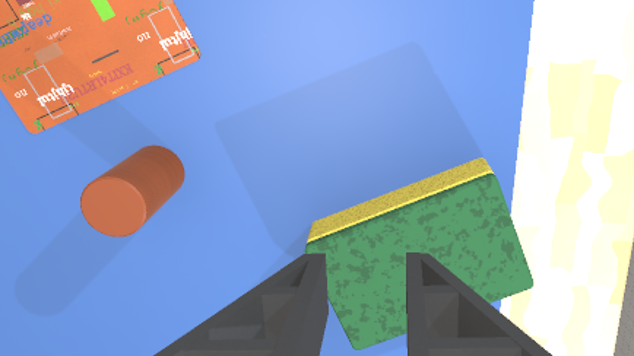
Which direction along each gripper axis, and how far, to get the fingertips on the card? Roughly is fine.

left: 13 centimeters; up: 4 centimeters; forward: 15 centimeters

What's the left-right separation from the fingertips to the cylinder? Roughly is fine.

left: 9 centimeters

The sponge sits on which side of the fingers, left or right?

right

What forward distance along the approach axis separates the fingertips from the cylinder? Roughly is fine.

roughly 10 centimeters

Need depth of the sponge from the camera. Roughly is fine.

roughly 25 centimeters

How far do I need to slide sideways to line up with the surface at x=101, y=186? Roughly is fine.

left: 10 centimeters

